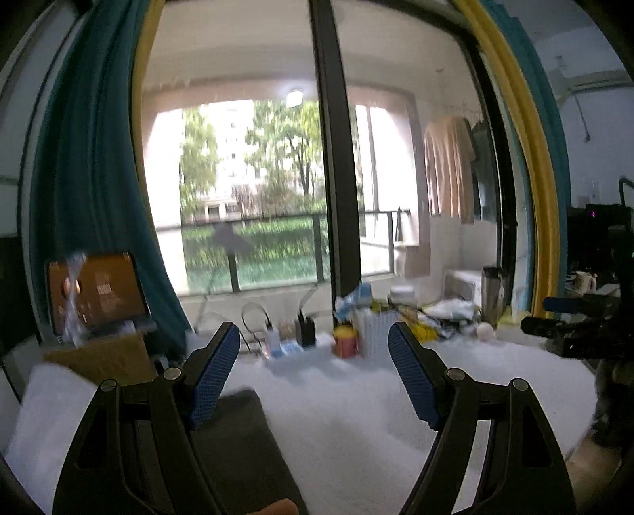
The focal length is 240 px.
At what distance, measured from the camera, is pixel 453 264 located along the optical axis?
2.195 m

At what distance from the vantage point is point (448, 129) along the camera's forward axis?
1.290 meters

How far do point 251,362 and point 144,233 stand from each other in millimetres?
385

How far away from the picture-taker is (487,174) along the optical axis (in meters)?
1.333

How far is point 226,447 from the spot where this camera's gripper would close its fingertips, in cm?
31.6

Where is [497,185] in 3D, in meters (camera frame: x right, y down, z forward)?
(0.859, -0.350, 0.868)

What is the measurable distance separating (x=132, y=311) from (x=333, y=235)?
0.524 meters

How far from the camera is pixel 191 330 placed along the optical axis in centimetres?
51.6

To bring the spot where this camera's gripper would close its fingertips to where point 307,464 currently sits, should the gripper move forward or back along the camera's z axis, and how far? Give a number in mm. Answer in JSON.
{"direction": "forward", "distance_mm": 127}

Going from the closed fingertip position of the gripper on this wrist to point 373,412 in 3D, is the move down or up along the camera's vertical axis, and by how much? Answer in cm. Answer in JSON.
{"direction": "down", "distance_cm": 22.8}

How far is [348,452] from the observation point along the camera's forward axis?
0.275 metres

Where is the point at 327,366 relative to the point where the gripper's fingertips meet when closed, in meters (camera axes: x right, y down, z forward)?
(0.030, 0.206, 0.389)

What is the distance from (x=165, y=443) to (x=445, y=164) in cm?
179.9

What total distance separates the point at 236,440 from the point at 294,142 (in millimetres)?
883

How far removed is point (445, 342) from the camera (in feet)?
1.739

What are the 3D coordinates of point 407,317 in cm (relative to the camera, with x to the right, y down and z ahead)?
(21.3, 13.1, 52.1)

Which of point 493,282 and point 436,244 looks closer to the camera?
point 493,282

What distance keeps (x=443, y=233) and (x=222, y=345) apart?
2360mm

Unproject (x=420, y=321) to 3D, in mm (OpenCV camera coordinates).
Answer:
(263, 153, 553)

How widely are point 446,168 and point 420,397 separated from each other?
1.731 m

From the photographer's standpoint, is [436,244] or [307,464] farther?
[436,244]

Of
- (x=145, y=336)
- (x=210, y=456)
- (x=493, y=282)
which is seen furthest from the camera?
(x=493, y=282)

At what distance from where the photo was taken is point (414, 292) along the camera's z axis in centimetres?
54.4

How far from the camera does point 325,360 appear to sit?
0.541 meters

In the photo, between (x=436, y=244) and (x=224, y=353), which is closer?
(x=224, y=353)

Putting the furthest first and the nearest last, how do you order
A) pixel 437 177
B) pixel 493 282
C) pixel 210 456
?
1. pixel 437 177
2. pixel 493 282
3. pixel 210 456

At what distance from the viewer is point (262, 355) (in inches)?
22.63
